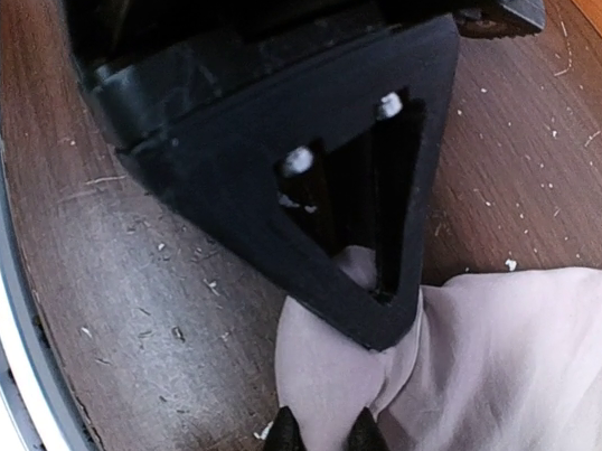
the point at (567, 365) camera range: 10.9 centimetres.
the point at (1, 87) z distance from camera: 12.9 centimetres.
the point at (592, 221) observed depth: 13.2 centimetres.
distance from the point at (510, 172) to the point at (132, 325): 14.8 centimetres.
